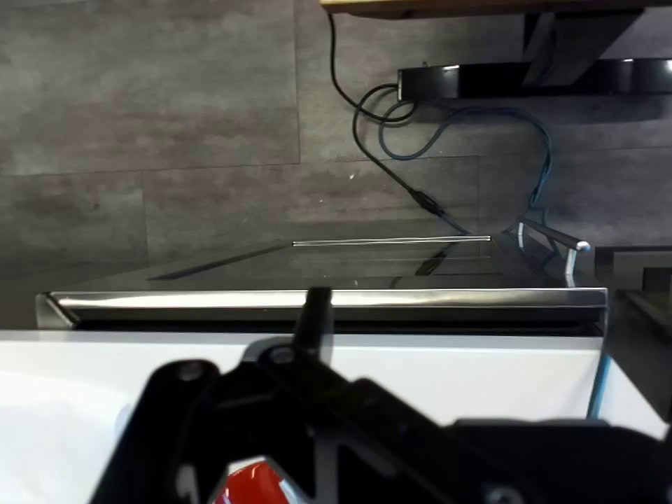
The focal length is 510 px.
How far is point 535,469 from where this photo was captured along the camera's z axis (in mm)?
81

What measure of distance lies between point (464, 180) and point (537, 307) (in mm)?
820

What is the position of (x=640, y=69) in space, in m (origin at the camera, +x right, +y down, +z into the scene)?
(0.636, -0.381, 1.030)

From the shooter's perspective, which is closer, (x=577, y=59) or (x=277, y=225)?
(x=577, y=59)

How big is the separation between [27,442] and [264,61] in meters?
1.053

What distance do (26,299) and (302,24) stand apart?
2.912 ft

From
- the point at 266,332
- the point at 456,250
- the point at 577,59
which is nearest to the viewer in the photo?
the point at 266,332

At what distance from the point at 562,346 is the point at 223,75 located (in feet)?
3.927

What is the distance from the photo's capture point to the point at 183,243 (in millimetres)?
1470

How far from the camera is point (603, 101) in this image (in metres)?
1.136

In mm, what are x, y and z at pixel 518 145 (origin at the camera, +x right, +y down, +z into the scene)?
(436, -254, 1200)

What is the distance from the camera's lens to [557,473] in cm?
8.2

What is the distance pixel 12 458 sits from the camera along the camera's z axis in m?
0.569

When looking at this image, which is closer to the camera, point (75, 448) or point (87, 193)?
point (75, 448)

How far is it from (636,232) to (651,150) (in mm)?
190

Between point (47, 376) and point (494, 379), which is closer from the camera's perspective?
point (494, 379)

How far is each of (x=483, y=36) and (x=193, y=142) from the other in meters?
0.797

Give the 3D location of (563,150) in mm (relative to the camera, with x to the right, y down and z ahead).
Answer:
(535, -239, 1171)

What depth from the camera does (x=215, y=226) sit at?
144.3 cm

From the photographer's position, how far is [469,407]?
46.2 cm

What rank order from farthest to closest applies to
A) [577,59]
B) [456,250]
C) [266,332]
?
[456,250] > [577,59] > [266,332]

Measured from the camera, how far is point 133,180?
4.880 feet

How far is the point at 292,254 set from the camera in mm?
1041
